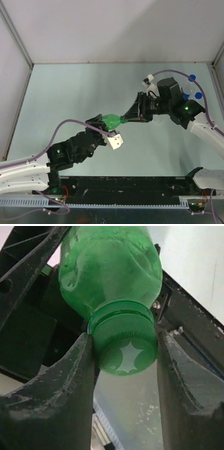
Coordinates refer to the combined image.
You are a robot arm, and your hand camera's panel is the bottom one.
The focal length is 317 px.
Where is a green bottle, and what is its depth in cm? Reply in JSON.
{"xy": [108, 265], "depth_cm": 16.9}
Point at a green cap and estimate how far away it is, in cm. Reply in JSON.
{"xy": [129, 355], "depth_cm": 13.9}
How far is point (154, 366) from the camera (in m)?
0.59
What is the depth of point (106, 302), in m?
0.16
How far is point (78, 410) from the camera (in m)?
0.10
